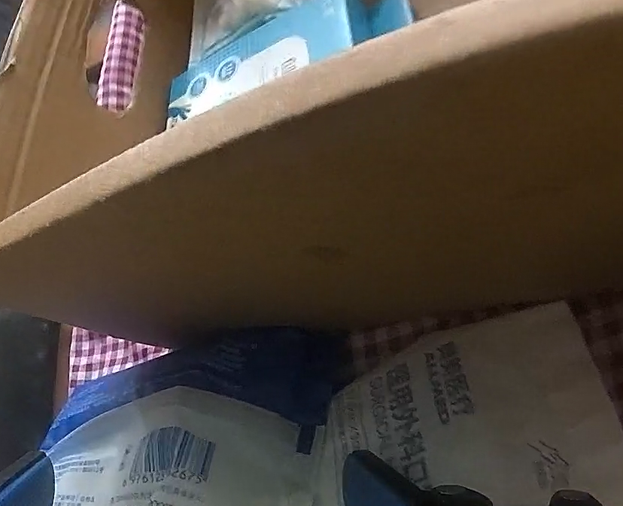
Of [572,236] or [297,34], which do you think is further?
[297,34]

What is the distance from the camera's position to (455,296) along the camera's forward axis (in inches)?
6.18

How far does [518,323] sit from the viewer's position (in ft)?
0.512

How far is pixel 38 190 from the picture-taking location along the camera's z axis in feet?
0.663

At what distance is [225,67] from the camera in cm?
25.2

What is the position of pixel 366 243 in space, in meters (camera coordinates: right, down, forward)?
(0.013, -0.002, 0.127)

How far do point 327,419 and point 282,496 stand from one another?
0.029m

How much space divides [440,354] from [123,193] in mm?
104

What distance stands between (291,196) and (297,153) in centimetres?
1.5

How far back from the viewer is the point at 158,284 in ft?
0.509

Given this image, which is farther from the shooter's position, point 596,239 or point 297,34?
point 297,34

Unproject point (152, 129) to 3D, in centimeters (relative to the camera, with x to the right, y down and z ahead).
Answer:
(-7.4, -6.1, 25.9)

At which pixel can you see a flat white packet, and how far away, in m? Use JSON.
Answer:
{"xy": [489, 416], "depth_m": 0.143}

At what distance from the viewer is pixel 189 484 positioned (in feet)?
0.500

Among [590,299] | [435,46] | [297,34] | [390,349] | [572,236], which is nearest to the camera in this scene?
[435,46]

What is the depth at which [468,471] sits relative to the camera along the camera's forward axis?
0.135 m

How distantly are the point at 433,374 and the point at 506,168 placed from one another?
0.083m

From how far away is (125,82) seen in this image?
252mm
